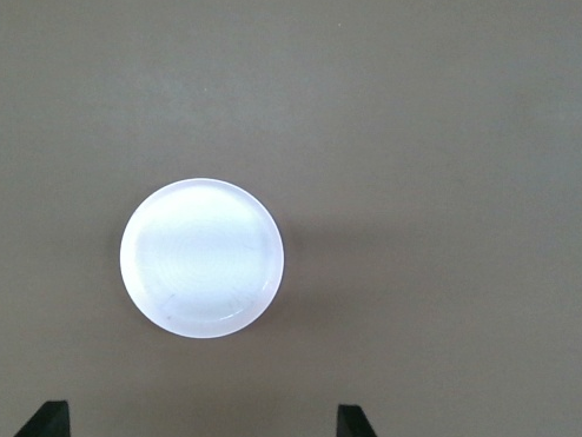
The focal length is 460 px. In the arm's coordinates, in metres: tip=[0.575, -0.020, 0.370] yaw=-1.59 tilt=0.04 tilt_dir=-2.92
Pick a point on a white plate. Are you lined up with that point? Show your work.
White plate: at (202, 252)
Where the gripper would land: (221, 250)
Gap right in the picture ≈ -0.023 m
Gap up in the picture ≈ -0.001 m
Picture right, in the arm's axes = (cos(yaw), sin(yaw)) = (cos(-1.59), sin(-1.59)) = (-0.019, -1.000)
Picture up, in the arm's axes = (-sin(yaw), cos(yaw)) = (1.000, -0.019)
Move = gap right · picture right + gap up · picture up = -0.023 · (-0.019, -1.000) + (-0.001) · (1.000, -0.019) = (-0.001, 0.023) m
Target = tip + move = (0.575, -0.020) + (-0.001, 0.023) = (0.574, 0.003) m
Distance to move = √((-0.001)² + 0.023²) = 0.023 m
Lined up (within 0.02 m)? 0.023 ≥ 0.02, so no
